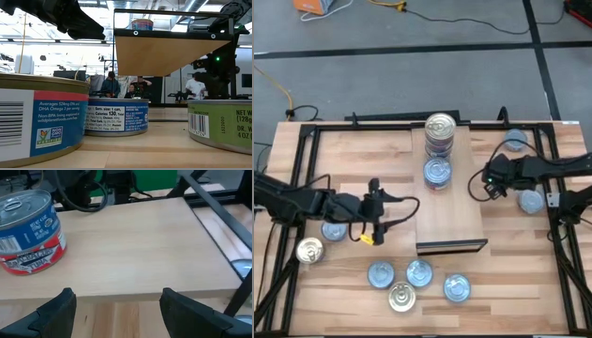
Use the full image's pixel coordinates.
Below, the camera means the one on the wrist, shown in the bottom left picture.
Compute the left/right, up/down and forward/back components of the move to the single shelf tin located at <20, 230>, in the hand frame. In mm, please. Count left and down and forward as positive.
(82, -34, 58)
